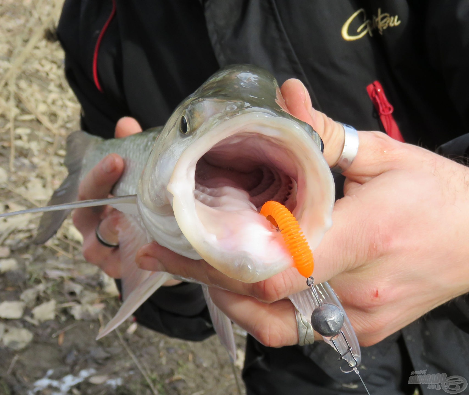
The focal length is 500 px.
> Measure the width of the orange soft plastic lure from the image. Measure in millimetres. Use a full sentence.
The real width of the orange soft plastic lure is roughly 9 mm.
> Where along the depth axis is the orange soft plastic lure, counting from the camera (millimetres)? Use a full sentence.
From where the picture was taken, the orange soft plastic lure is about 248 mm away.
